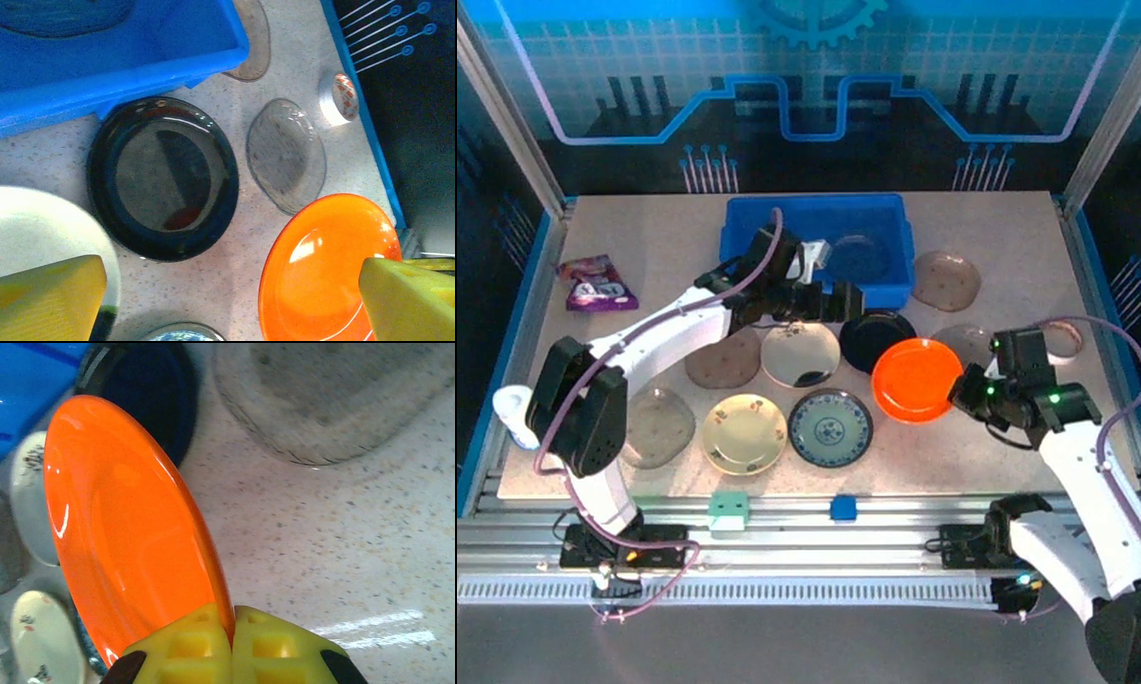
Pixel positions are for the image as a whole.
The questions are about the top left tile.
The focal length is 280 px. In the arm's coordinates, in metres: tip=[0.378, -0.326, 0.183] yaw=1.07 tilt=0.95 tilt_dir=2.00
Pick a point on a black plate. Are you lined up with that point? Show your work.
Black plate: pixel (163, 177)
Where the gripper would land, going straight down: (104, 251)
Error right in the picture ≈ 0.048 m
Error up in the picture ≈ 0.064 m
Picture right, in the arm's axes = (cos(yaw), sin(yaw)) = (cos(1.07), sin(1.07)) = (0.480, 0.877)
Picture up, in the arm's axes = (-sin(yaw), cos(yaw)) = (-0.877, 0.480)
Move = error right · picture right + error up · picture up = 0.048 · (0.480, 0.877) + 0.064 · (-0.877, 0.480) = (-0.033, 0.073) m
Target = tip + move = (0.378, -0.326) + (-0.033, 0.073) = (0.345, -0.253) m
Length of the move = √((-0.033)² + 0.073²) = 0.080 m
Lined up (within 0.02 m)? 0.080 ≥ 0.02, so no
